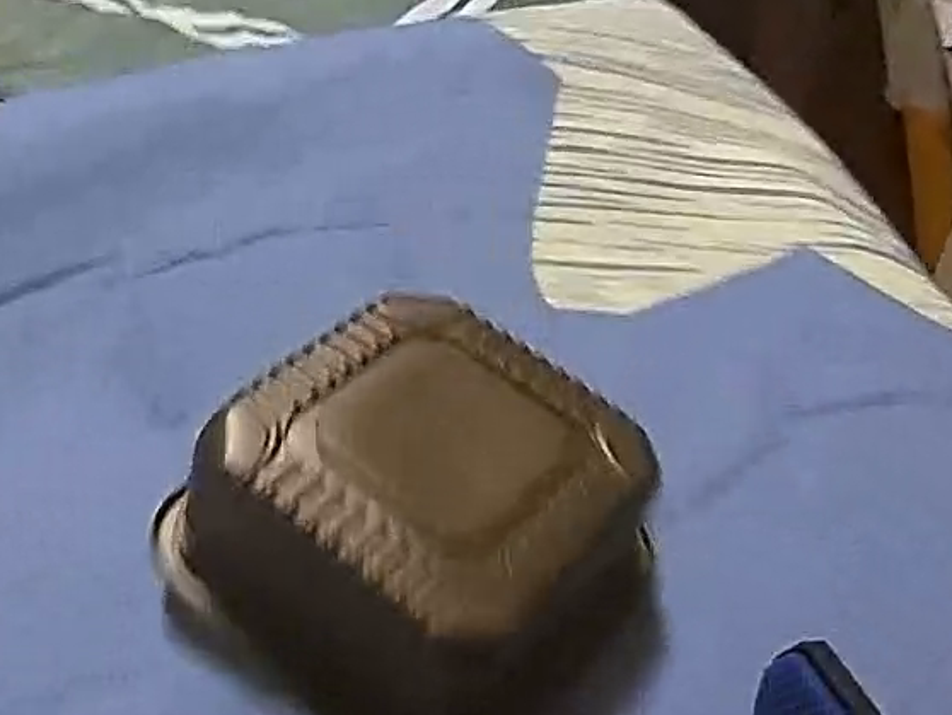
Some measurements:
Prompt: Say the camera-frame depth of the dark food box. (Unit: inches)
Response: The depth is 5.9 in.

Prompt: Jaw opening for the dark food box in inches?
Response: About 2.9 in, judging by the image.

